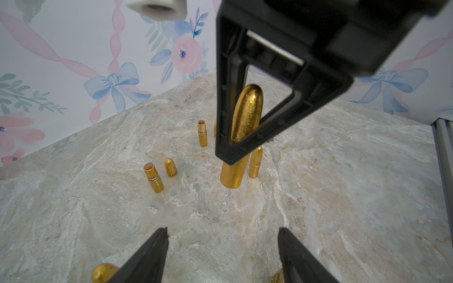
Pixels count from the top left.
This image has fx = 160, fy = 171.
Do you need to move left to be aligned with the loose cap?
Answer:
Yep
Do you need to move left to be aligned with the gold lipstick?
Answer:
Nope
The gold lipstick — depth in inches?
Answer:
4.1 in
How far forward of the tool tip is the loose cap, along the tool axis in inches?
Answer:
7.4 in
